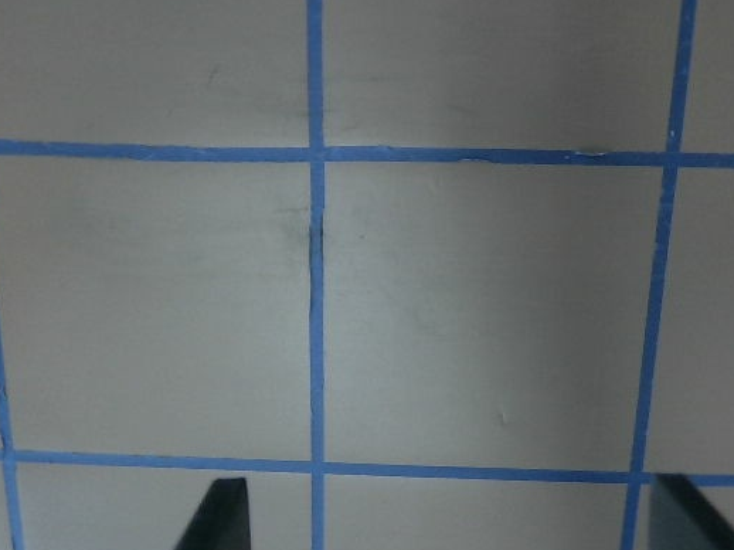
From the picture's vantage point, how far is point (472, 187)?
44.6 centimetres

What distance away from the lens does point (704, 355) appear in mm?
463

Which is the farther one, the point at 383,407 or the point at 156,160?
the point at 383,407

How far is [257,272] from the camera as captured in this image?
47.3cm

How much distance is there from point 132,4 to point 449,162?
0.234 meters

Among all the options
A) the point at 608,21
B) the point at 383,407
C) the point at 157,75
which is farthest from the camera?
the point at 383,407

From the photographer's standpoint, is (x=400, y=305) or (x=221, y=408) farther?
(x=221, y=408)

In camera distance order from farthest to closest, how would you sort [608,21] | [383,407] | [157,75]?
[383,407], [157,75], [608,21]

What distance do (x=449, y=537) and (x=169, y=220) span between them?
321 millimetres

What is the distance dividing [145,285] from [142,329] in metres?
0.034

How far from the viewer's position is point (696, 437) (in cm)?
47.9

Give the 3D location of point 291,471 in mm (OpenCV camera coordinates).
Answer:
(-58, 150, 511)

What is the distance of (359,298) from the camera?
18.57 inches

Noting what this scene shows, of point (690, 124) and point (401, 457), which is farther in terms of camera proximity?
point (401, 457)

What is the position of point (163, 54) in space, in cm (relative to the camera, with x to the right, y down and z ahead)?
(-13.6, -14.7, 43.9)

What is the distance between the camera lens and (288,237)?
46.4 cm

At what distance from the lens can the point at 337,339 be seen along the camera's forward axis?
481 millimetres

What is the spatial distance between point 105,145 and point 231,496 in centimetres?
37.9

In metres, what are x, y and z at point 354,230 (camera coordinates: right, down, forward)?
(-0.008, -0.031, 0.460)

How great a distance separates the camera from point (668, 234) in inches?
17.48

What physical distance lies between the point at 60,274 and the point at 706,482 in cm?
50.3

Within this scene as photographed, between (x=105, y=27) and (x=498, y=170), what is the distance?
0.916ft

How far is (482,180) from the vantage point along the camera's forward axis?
44.4cm
